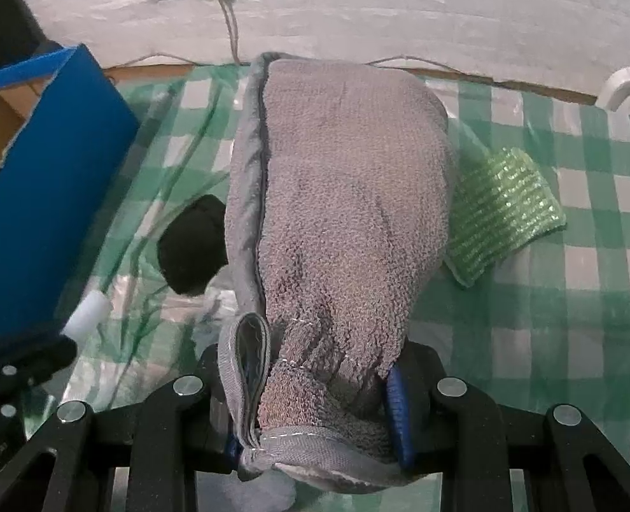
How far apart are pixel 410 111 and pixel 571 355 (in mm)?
205

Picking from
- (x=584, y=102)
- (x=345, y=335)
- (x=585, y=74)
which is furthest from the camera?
(x=584, y=102)

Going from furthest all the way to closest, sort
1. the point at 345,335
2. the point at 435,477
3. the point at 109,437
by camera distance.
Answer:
the point at 435,477, the point at 345,335, the point at 109,437

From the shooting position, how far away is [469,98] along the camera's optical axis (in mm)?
302

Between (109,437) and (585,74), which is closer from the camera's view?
(109,437)

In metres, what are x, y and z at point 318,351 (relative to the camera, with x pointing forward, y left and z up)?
(0.096, -0.001, -0.024)

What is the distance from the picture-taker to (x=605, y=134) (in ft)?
0.887

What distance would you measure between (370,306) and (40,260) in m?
0.284

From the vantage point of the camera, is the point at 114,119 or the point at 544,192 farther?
the point at 114,119

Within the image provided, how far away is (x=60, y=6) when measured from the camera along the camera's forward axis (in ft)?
2.574

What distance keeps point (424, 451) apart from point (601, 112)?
0.354 m

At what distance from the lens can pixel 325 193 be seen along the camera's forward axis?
132mm

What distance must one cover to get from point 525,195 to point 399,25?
61.0 cm

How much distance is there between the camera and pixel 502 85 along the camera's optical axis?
75.6cm

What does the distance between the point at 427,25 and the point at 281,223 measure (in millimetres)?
751

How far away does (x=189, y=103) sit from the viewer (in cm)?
34.4

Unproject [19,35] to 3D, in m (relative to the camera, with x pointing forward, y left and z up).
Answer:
(0.808, 0.921, 0.640)

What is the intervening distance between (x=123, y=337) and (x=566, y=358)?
1.039ft

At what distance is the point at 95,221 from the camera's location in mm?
311

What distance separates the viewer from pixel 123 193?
31.7 cm

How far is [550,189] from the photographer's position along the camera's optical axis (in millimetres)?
273

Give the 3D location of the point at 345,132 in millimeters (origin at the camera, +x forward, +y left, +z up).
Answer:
(152, -12, 49)

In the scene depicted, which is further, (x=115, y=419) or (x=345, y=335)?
(x=345, y=335)
